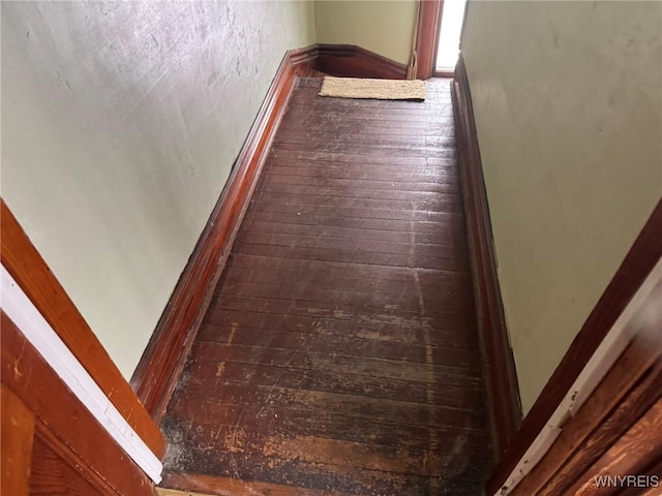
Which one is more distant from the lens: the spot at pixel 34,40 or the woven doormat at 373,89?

the woven doormat at 373,89

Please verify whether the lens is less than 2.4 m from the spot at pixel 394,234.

no

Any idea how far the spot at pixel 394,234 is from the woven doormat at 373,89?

1.40 m

